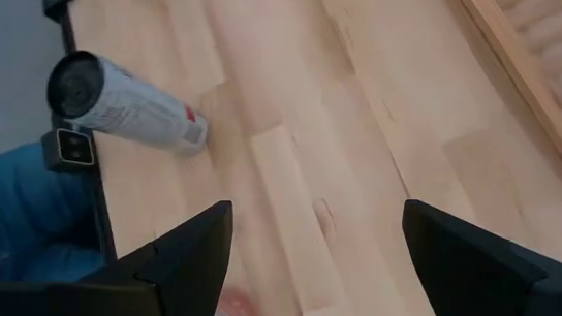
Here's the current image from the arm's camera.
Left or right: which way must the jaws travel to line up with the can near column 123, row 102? Left.
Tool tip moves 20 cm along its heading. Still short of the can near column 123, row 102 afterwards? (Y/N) N.
